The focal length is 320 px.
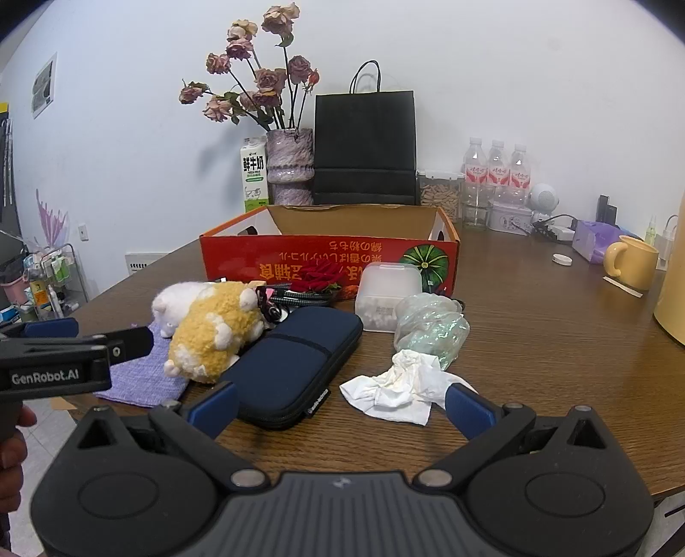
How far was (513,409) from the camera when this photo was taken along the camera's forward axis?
85 mm

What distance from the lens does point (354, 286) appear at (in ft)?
1.223

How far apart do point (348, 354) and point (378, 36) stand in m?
0.851

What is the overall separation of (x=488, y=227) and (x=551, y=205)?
0.686ft

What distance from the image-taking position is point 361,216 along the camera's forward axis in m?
0.554

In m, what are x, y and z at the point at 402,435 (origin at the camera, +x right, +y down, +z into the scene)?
(0.039, 0.082, 0.193)

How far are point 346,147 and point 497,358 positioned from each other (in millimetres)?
637

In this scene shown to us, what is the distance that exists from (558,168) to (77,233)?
2.114 m

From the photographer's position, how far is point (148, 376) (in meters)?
0.240

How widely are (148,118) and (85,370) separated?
49.32 inches

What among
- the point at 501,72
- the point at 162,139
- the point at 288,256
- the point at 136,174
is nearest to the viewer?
the point at 288,256

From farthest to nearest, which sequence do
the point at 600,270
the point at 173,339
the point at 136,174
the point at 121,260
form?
the point at 121,260
the point at 136,174
the point at 600,270
the point at 173,339

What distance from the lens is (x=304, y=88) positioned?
72.3cm

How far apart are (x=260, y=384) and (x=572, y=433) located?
0.183 m

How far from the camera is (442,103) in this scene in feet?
2.221

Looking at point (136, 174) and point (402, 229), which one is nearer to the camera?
point (402, 229)

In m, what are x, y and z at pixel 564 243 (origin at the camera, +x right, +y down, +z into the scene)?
(0.521, -0.156, 0.609)

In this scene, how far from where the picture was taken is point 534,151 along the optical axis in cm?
66.2

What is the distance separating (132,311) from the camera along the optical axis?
14.18 inches

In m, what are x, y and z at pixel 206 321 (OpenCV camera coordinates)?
(-0.105, 0.009, 0.229)

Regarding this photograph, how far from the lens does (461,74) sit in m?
0.622

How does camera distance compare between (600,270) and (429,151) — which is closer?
(600,270)

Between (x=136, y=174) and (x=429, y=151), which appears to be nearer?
(x=429, y=151)
